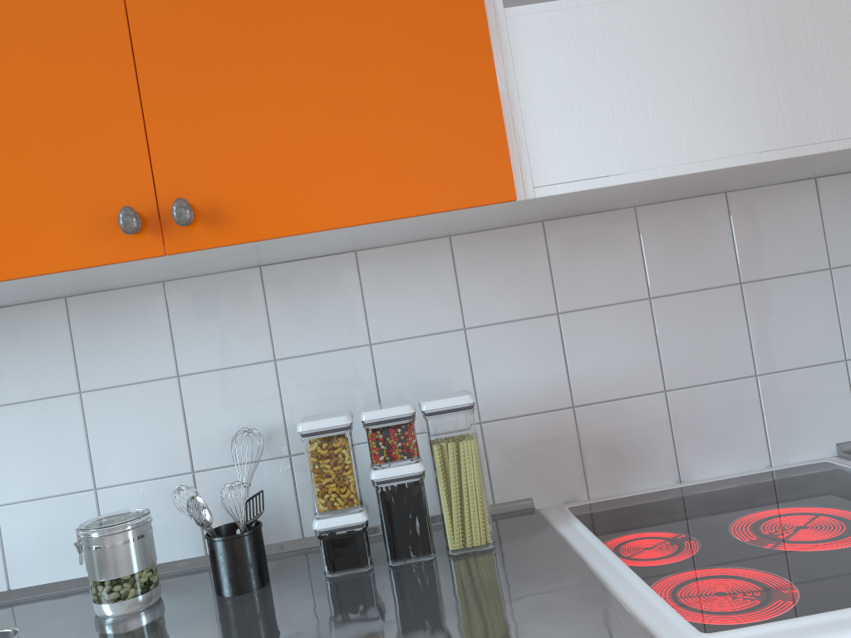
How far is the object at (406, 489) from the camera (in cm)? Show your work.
Edges: (312, 498), (481, 470)
Real size ~ 29.3 cm
Apparent size = sqrt((481 - 312)**2 + (498 - 470)**2) = 171 px
Focal length ~ 740 px
Depth = focal length * real size / apparent size = 740 * 29.3 / 171 = 126.8 cm
